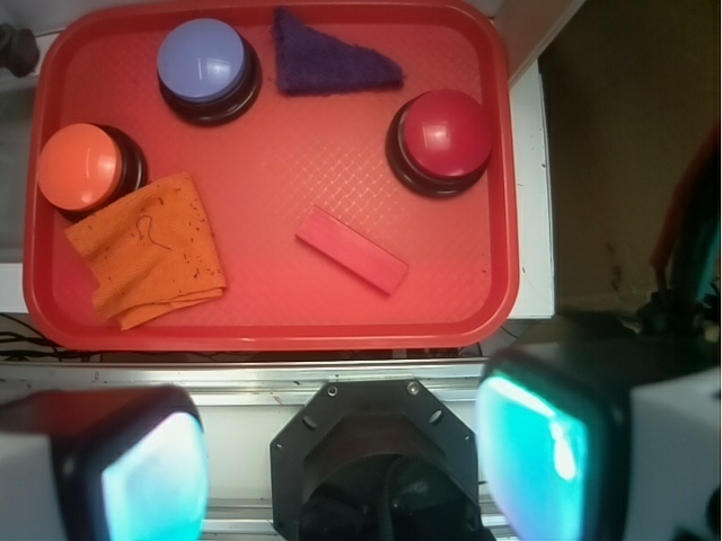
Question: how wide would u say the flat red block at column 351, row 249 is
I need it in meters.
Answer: Probably around 0.028 m.

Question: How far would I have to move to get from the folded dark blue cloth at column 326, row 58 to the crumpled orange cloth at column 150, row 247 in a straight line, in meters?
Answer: Around 0.204 m, point to point.

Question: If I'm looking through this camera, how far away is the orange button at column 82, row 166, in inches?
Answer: I'd estimate 10.3 in.

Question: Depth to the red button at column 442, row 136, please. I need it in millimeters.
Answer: Around 273 mm.

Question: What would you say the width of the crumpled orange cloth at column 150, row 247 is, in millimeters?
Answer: Probably around 97 mm.

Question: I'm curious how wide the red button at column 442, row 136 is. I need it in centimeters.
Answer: Maybe 7.3 cm.

